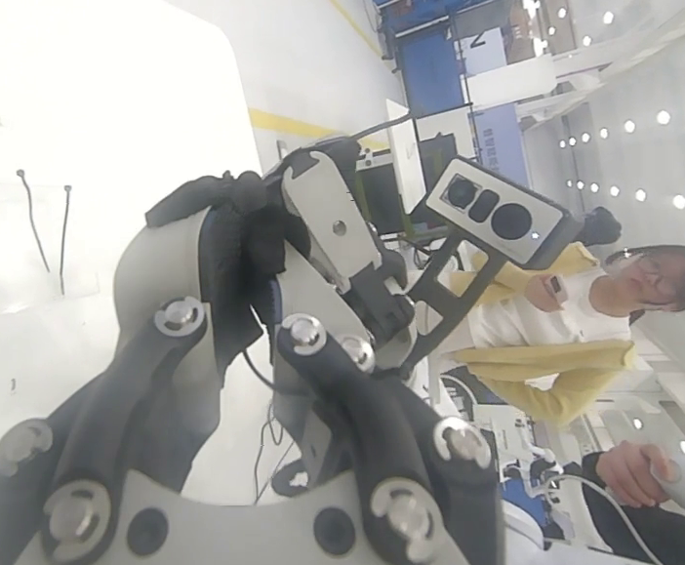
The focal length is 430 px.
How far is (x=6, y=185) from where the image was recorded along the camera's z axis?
29.6 cm

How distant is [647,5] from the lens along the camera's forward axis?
735.4 cm

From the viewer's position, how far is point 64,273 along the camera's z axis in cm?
34.6

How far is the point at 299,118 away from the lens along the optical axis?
2.798 metres

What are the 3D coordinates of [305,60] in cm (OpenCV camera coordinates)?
(-28.0, -164.0, 301.4)

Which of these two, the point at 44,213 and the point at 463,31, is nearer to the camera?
the point at 44,213

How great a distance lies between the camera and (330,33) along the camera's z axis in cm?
366.8

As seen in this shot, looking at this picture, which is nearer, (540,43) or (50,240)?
(50,240)

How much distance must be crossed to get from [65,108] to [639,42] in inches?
373.53

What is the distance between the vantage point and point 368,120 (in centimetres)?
449.0

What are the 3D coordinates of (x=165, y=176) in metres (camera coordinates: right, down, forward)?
(-0.220, -0.131, 0.489)

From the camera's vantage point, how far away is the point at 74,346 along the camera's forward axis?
352 millimetres

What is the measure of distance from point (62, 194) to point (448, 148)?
3006 mm

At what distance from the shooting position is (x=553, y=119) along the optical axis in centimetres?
837.9

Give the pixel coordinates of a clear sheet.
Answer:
(81, 257)

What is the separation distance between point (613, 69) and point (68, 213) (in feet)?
30.917

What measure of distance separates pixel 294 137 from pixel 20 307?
257.7 cm
